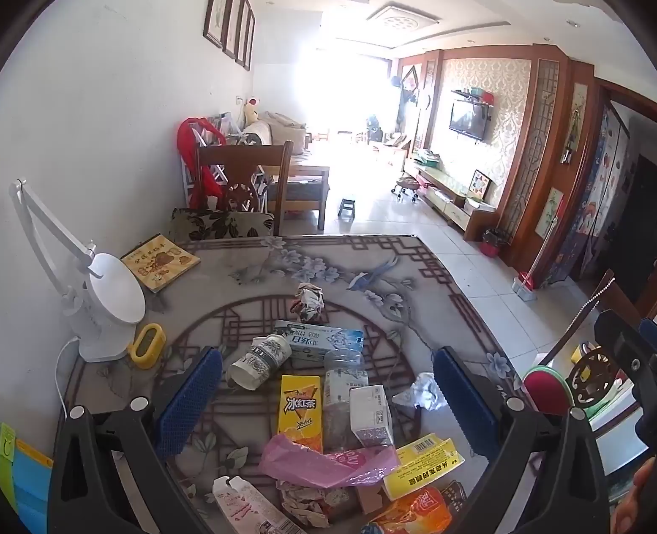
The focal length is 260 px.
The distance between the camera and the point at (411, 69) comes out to 3681 millimeters.
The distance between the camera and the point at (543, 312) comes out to 1659 millimeters.
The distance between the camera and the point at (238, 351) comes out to 404 millimeters.
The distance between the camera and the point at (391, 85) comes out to 4151 millimeters.
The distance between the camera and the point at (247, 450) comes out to 272 millimeters.
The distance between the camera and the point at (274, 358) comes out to 361 millimeters.
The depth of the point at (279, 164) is 938 millimeters.
